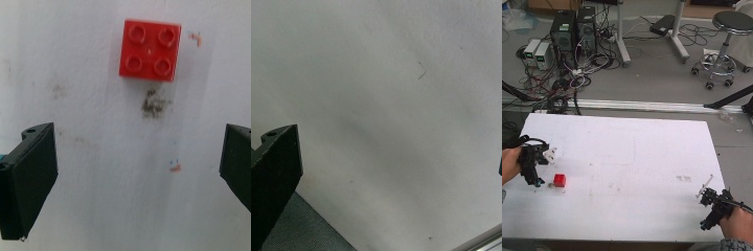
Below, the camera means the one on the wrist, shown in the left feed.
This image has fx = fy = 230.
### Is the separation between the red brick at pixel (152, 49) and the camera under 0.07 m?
no

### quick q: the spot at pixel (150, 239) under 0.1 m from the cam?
no

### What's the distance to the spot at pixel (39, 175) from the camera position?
0.084 m

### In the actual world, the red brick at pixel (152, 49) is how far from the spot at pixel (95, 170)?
0.105 m

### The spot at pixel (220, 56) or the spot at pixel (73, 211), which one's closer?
the spot at pixel (220, 56)

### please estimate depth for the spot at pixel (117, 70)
0.173 m

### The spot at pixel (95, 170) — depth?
0.189 m

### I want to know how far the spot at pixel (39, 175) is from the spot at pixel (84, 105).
0.101 m

